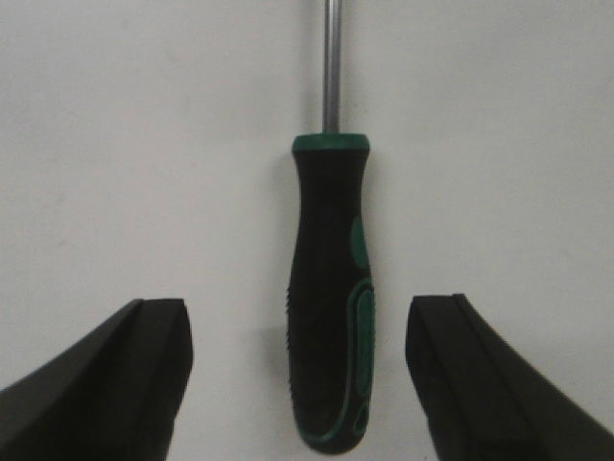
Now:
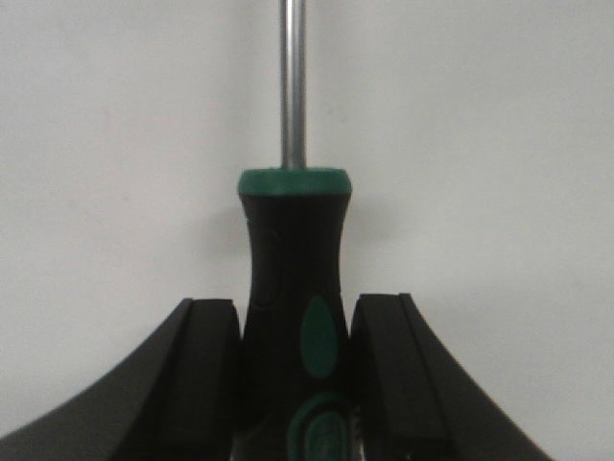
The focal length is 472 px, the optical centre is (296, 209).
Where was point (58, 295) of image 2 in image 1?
[125, 240]
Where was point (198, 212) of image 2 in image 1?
[248, 172]
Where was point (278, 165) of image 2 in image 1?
[321, 133]
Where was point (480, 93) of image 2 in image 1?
[503, 73]
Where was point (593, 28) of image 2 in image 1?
[607, 17]
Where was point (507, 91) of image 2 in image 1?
[528, 72]
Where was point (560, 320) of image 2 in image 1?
[576, 287]
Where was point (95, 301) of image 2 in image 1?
[156, 246]
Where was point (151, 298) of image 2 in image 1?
[204, 246]
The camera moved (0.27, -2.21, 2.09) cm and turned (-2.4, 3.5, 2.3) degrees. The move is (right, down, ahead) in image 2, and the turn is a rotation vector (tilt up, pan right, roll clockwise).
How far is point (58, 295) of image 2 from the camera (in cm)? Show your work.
Match in image 1: (125, 240)
Lens distortion: small
Without the rotation = (125, 240) rotated by (2.4, -3.5, -2.3) degrees = (93, 228)
Disparity in y = 228 − 295 = -67 px
Pixels from centre = 228 − 209 = 19 px
Depth = (focal length × move down − pixels from centre × move ahead) / disparity = (472 × (-2.21) − 19 × 2.09) / (-67) = (-1043.12 − 39.71) / (-67) = -1082.83 / (-67) = 16.2 cm
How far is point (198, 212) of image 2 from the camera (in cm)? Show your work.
Match in image 1: (248, 172)
Lens distortion: small
Without the rotation = (248, 172) rotated by (2.4, -3.5, -2.3) degrees = (217, 154)
Disparity in y = 154 − 212 = -58 px
Pixels from centre = 154 − 209 = -55 px
Depth = (focal length × move down − pixels from centre × move ahead) / disparity = (472 × (-2.21) − (-55) × 2.09) / (-58) = (-1043.12 − (-114.95)) / (-58) = -928.17 / (-58) = 16.0 cm
